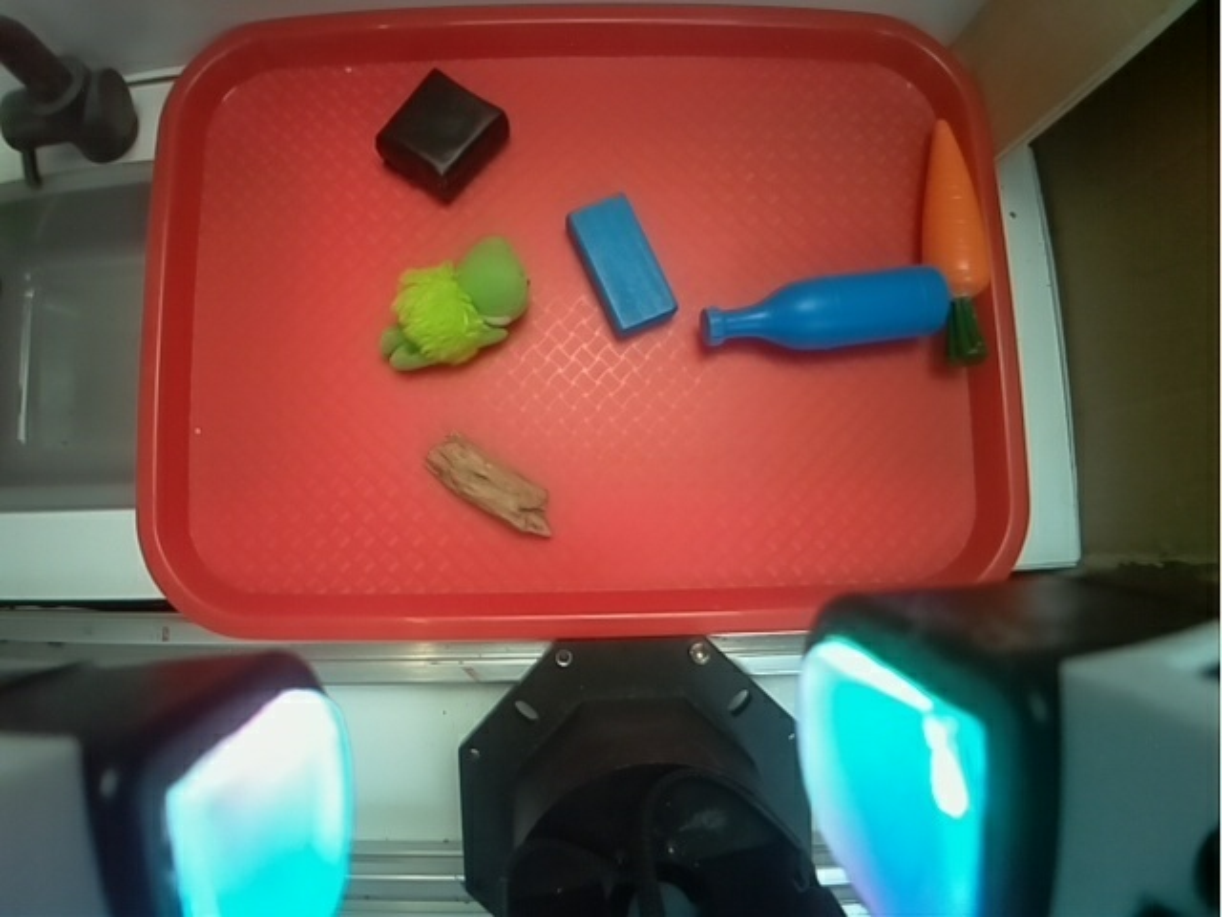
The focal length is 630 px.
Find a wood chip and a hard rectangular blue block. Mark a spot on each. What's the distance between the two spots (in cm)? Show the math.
Wood chip: pixel (489, 486), depth ≈ 27.3 cm
Hard rectangular blue block: pixel (623, 266), depth ≈ 27.9 cm
Offset in the image plane ≈ 11.3 cm
Depth offset = 27.9 - 27.3 = 0.6 cm
Straight-line distance = sqrt(offset in the image plane^2 + depth offset^2) = sqrt(11.3^2 + 0.6^2) = 11.3 cm
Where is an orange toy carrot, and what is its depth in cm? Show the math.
Pixel: (953, 214)
Opposite edges: (923, 242), (986, 242)
Apparent span = 986 - 923 = 63 px
Actual span ≈ 2.8 cm
Depth = focal length * actual span / apparent span = 630 * 2.8 / 63 = 28.0 cm
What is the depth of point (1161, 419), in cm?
24.8
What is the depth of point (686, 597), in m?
0.280
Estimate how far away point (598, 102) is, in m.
0.301
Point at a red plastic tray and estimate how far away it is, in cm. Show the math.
Pixel: (804, 497)
Opposite edges: (145, 326), (1012, 316)
Apparent span = sqrt((1012 - 145)^2 + (326 - 316)^2) = 867 px
Actual span ≈ 40.0 cm
Depth = focal length * actual span / apparent span = 630 * 40.0 / 867 = 29.1 cm
